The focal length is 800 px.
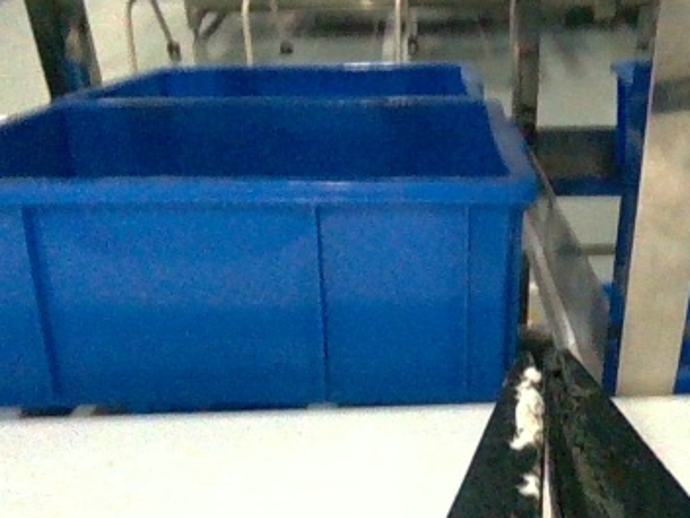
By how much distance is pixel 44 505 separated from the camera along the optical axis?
46.8cm

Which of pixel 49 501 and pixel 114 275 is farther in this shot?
pixel 114 275

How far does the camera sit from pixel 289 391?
1.890 ft

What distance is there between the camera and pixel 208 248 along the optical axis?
1.771ft

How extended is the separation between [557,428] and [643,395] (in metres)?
0.431

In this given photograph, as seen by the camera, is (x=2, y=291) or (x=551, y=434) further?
(x=2, y=291)

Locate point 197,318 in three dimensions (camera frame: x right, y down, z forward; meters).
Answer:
(-0.097, 0.039, 0.562)

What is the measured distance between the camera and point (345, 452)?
468mm

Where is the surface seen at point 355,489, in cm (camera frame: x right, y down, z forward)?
(0.8, 12.7, 44.9)

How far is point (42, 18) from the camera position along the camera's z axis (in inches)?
45.12

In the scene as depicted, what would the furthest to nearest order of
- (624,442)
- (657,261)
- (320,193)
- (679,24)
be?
1. (320,193)
2. (657,261)
3. (679,24)
4. (624,442)

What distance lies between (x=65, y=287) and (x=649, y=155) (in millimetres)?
389

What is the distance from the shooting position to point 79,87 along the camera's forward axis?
1.196 meters

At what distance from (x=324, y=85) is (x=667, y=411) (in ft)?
2.609

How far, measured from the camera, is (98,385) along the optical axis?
59.0 centimetres

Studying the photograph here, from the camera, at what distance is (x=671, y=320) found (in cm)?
45.4

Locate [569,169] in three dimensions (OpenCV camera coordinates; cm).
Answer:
(34.0, -13.6, 115.9)

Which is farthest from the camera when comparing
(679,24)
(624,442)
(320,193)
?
(320,193)

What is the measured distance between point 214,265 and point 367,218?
10.7 centimetres

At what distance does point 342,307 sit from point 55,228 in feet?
0.629

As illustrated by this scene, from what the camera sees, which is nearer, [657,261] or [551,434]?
[551,434]

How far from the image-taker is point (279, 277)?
54.2 centimetres
